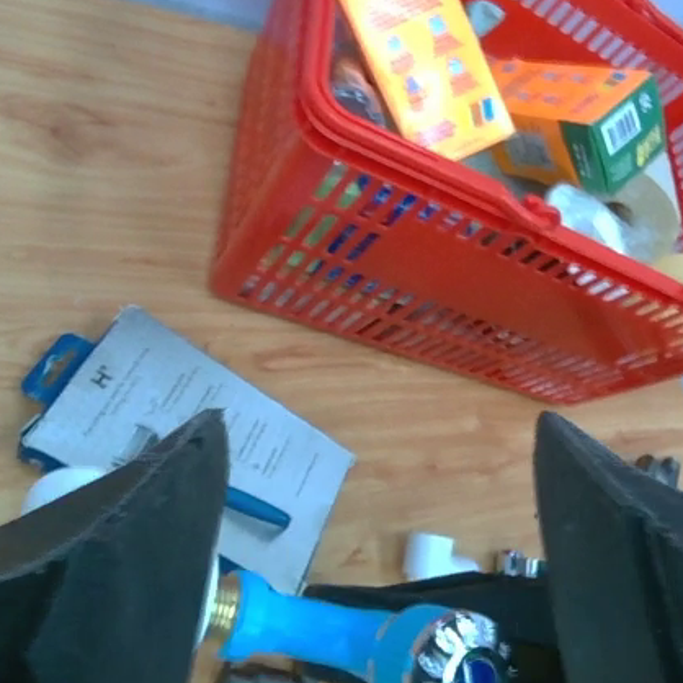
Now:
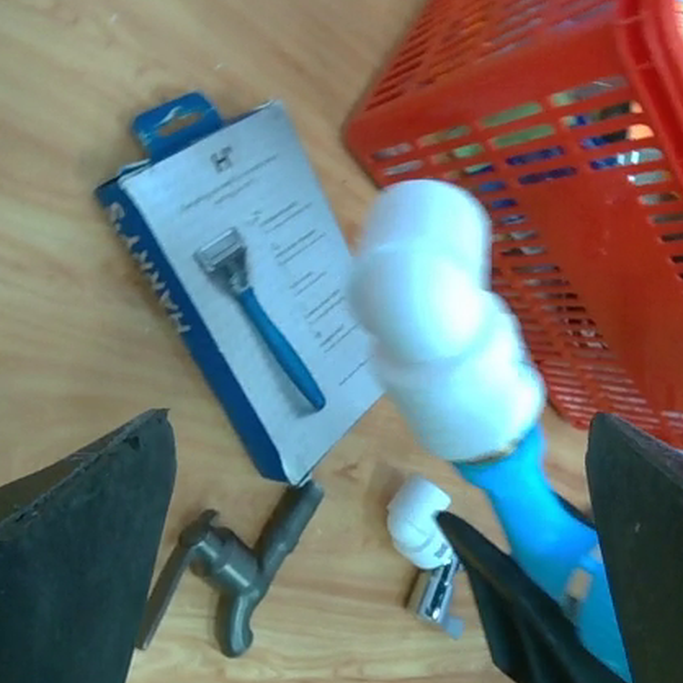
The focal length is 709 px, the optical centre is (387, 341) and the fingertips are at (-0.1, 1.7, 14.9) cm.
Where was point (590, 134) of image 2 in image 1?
[362, 205]
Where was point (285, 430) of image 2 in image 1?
[261, 559]
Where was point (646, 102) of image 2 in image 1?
[367, 172]
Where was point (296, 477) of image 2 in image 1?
[290, 593]
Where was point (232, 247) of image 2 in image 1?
[144, 439]
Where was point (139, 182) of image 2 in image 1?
[40, 434]
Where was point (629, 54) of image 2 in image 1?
[324, 150]
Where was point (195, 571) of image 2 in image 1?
out of view
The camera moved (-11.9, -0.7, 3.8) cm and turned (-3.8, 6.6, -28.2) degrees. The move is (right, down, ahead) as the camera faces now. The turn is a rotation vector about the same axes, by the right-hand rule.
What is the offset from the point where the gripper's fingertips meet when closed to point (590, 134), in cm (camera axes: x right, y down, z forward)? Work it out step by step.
Match in image 1: (362, 205)
Lens distortion: small
With the camera's turn undone = (362, 205) rotated by (3.8, -6.6, 28.2) degrees = (362, 141)
Disparity in x = 362 - 590 = -228 px
Pixels from centre = 362 - 387 = -25 px
Depth = (focal length * move right - pixels from centre * move ahead) / disparity = (709 * (-11.9) - (-25) * 3.8) / (-228) = (-8437.1 - (-95)) / (-228) = -8342.1 / (-228) = 36.6 cm
Right of the camera = (x - centre x) * depth / focal length = (590 - 387) * 36.6 / 709 = 10.5 cm
Down from the camera = (y - centre y) * depth / focal length = (134 - 341) * 36.6 / 709 = -10.7 cm
Offset = (right, down, depth) - fingertips = (10.5, -10.7, 36.6) - (-0.1, 1.7, 14.9) = (10.6, -12.4, 21.7) cm
Would the fingertips close on that exact spot? no
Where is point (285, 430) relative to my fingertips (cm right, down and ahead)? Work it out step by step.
Match in image 1: (261, 559)
Lens distortion: small
With the camera's turn undone = (261, 559) rotated by (3.8, -6.6, 28.2) degrees = (101, 411)
Disparity in x = 101 - 285 = -184 px
Pixels from centre = 101 - 387 = -286 px
Depth = (focal length * move right - pixels from centre * move ahead) / disparity = (709 * (-11.9) - (-286) * 3.8) / (-184) = (-8437.1 - (-1086.8)) / (-184) = -7350.3 / (-184) = 39.9 cm
Right of the camera = (x - centre x) * depth / focal length = (285 - 387) * 39.9 / 709 = -5.7 cm
Down from the camera = (y - centre y) * depth / focal length = (430 - 341) * 39.9 / 709 = 5.0 cm
Offset = (right, down, depth) - fingertips = (-5.7, 5.0, 39.9) - (-0.1, 1.7, 14.9) = (-5.6, 3.3, 25.0) cm
Would the fingertips close on that exact spot? no
